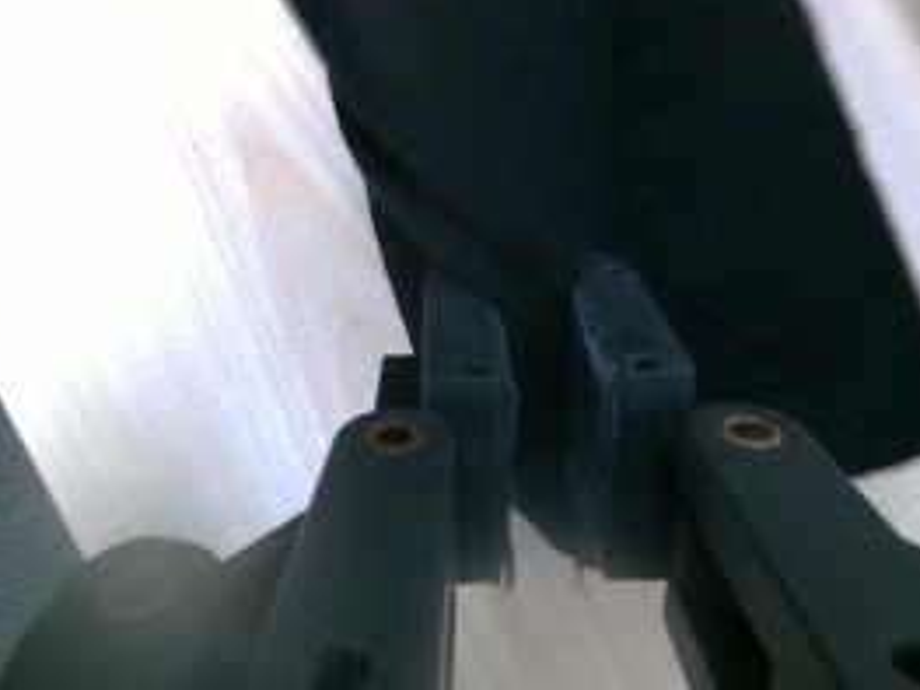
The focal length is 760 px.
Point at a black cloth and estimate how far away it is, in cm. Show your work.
Position in the image: (589, 106)
Endpoints: (395, 287), (843, 115)
Apparent size = √((843 − 395)² + (287 − 115)²) = 480 px
True size ≈ 7.7 cm
Depth = focal length × true size / apparent size = 760 × 7.7 / 480 = 12.2 cm
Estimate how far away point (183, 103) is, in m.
0.148
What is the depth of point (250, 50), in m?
0.146
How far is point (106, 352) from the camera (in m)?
0.152
